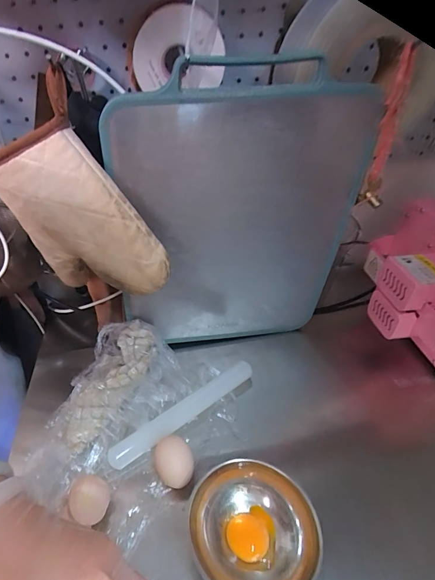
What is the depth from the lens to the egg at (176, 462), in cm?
38.9
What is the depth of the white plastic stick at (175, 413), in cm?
44.2
